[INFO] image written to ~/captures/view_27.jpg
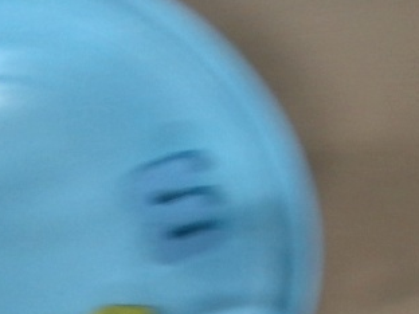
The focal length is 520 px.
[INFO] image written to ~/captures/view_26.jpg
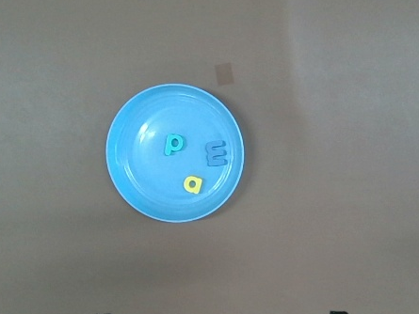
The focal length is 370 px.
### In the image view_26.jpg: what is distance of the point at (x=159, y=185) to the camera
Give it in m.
0.553 metres

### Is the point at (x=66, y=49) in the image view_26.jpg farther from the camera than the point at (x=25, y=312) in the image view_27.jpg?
yes

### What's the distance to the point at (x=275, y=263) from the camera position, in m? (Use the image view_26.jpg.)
0.543 metres

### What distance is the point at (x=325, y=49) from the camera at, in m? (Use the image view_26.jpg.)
0.520 metres

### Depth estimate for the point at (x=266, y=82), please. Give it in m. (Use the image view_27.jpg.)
0.171 metres

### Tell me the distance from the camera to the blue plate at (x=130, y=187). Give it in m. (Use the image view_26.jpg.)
0.550 metres

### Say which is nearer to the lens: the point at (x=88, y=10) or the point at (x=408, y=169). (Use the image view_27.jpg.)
the point at (x=88, y=10)

